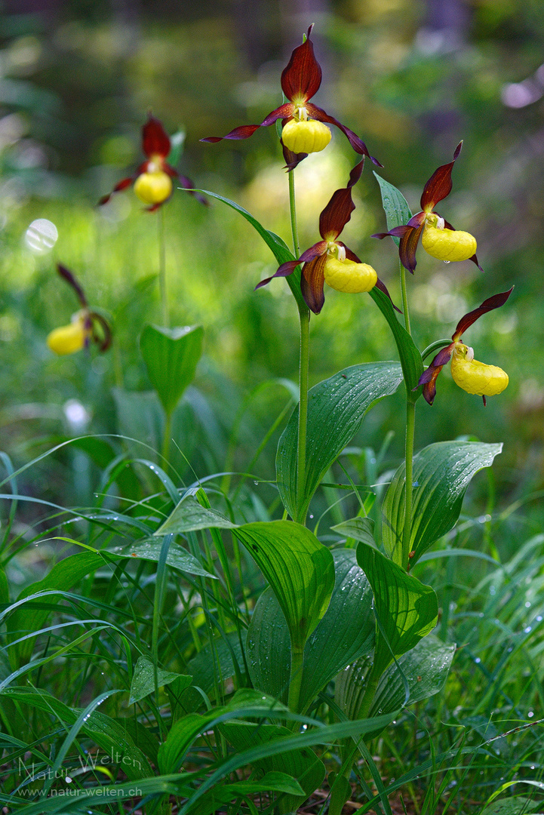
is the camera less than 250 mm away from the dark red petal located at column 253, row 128 no
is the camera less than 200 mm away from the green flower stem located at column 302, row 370 no
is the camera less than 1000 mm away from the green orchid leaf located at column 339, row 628 yes
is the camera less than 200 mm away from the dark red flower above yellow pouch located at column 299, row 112 no
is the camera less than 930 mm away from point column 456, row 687 yes
